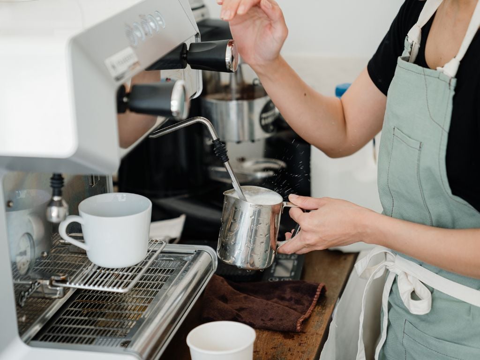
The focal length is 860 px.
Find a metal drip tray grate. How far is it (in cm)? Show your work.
Location: (77, 275)
Opposite edges: (15, 294), (164, 245)
Size in pixels = √((164 − 15)² + (294 − 245)²) = 157 px
Physical size ≈ 21.5 cm
Depth = focal length × physical size ÷ size in pixels = 860 × 21.5 ÷ 157 = 117.8 cm
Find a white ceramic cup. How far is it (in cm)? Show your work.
Location: (112, 228)
Opposite edges: (58, 232), (148, 226)
Size in pixels = √((148 − 58)² + (232 − 226)²) = 90 px
Physical size ≈ 12.0 cm
Depth = focal length × physical size ÷ size in pixels = 860 × 12.0 ÷ 90 = 114.7 cm
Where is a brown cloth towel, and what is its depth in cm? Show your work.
Location: (261, 303)
Opposite edges: (202, 302), (316, 303)
Size in pixels = √((316 − 202)² + (303 − 302)²) = 114 px
Physical size ≈ 18.4 cm
Depth = focal length × physical size ÷ size in pixels = 860 × 18.4 ÷ 114 = 138.8 cm
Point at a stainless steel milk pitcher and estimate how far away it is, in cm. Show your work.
Location: (249, 230)
Opposite edges: (242, 267), (258, 187)
Size in pixels = √((258 − 242)² + (267 − 187)²) = 82 px
Physical size ≈ 11.7 cm
Depth = focal length × physical size ÷ size in pixels = 860 × 11.7 ÷ 82 = 122.7 cm
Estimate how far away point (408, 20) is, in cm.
138.1
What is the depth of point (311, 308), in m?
1.38
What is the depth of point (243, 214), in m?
1.21
